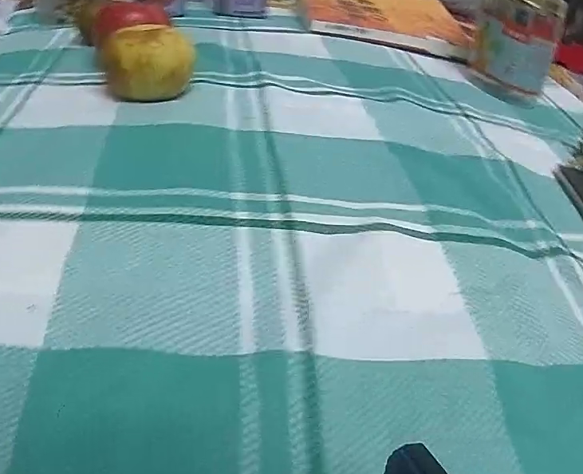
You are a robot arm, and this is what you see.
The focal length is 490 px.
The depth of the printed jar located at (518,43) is 43 centimeters.
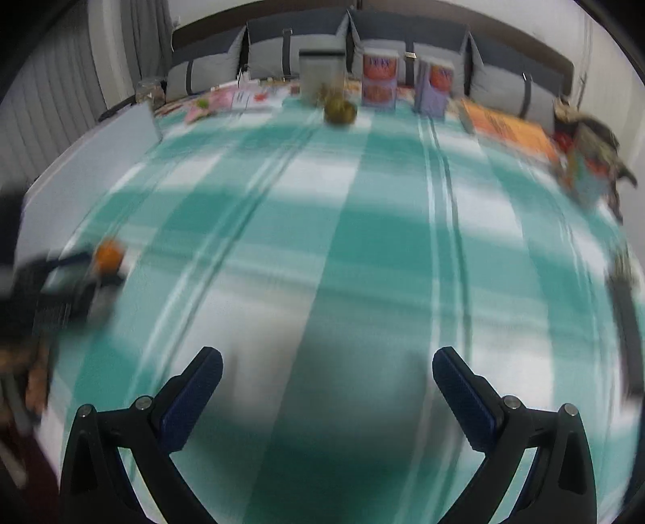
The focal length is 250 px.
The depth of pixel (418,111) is 36 centimeters.
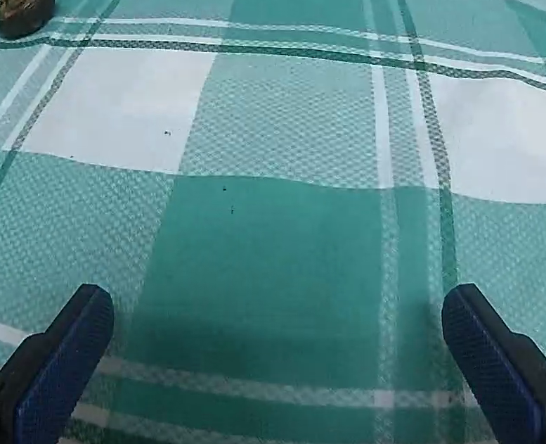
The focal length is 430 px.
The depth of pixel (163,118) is 17 centimeters.
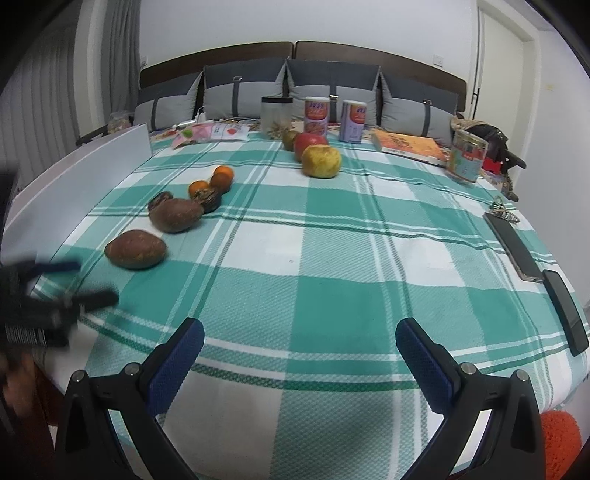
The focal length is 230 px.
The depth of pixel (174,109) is 111 centimeters.
